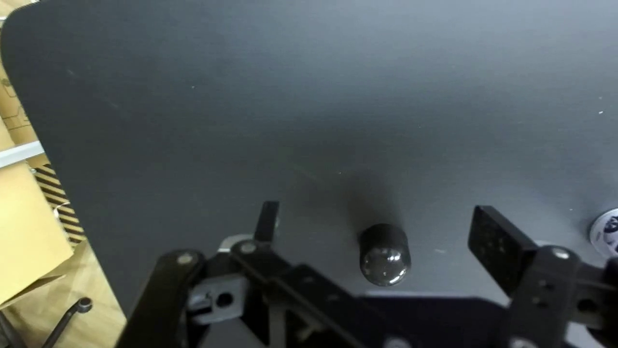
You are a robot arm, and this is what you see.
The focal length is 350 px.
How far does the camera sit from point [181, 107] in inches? 14.6 in.
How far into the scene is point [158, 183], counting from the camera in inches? 16.1 in.
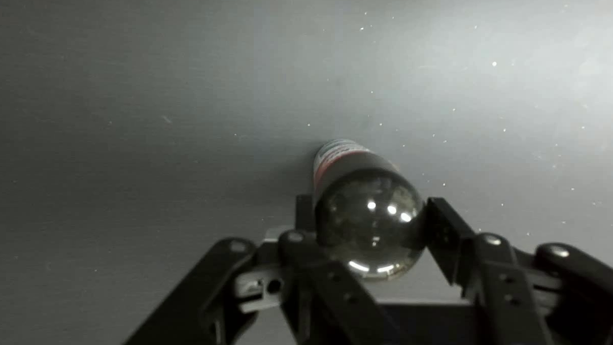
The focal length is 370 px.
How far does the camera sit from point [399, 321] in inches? 3.5 in.
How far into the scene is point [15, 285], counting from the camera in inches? 14.4 in.
